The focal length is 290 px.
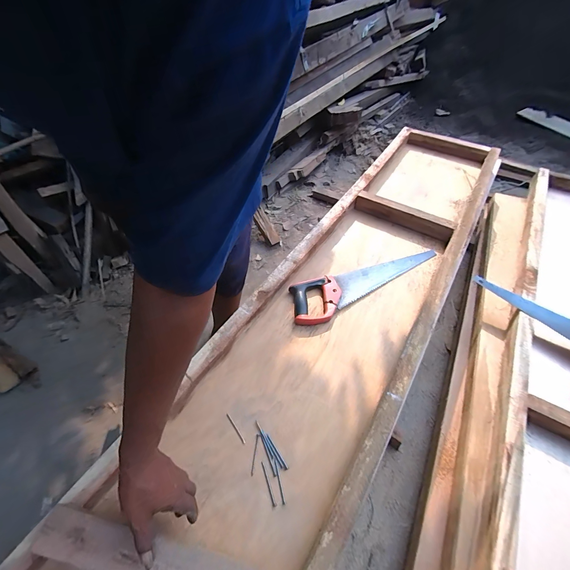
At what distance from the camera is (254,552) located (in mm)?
465

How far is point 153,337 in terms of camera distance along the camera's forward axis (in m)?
0.34

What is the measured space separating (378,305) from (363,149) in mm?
1610

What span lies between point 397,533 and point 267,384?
19.79 inches

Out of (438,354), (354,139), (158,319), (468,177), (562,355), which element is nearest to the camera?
(158,319)

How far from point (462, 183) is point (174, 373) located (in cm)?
128.6

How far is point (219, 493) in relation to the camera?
1.691ft

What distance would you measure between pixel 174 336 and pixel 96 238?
113.3cm

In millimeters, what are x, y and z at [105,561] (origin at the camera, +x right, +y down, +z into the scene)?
(-250, 386, 407)

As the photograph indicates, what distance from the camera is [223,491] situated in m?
0.52

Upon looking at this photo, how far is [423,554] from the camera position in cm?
62.4

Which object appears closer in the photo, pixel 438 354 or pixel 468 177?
pixel 438 354

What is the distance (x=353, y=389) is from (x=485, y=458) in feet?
1.14

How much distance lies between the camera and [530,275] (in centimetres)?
92.7

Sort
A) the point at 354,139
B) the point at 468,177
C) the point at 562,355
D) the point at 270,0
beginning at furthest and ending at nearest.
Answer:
the point at 354,139 → the point at 468,177 → the point at 562,355 → the point at 270,0

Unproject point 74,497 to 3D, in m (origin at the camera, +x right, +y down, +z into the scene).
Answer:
(-0.337, 0.339, 0.466)

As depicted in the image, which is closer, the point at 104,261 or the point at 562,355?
the point at 562,355

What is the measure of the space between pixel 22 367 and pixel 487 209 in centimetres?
199.1

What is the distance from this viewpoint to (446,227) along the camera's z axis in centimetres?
89.7

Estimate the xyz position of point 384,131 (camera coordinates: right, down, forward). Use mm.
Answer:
(771, -1187, 2264)

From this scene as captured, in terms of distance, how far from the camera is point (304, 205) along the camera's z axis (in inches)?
65.55

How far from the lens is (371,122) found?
231.3cm

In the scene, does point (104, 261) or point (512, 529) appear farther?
point (104, 261)
